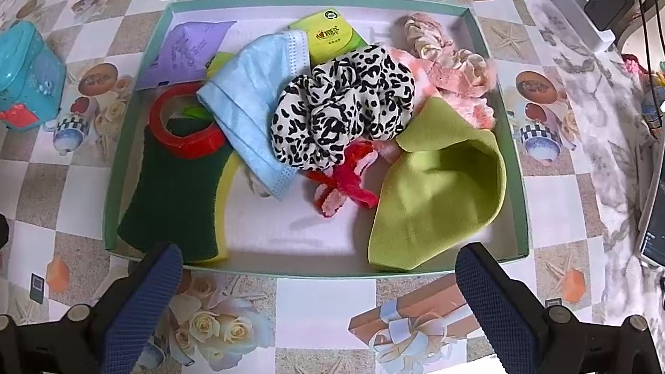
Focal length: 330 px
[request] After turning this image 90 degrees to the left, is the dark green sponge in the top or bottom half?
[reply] bottom
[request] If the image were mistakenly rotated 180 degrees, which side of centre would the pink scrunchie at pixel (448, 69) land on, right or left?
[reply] left
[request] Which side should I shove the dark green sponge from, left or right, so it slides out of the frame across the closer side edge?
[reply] right
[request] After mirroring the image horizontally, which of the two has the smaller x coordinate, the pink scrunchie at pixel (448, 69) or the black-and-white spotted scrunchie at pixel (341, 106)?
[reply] the pink scrunchie
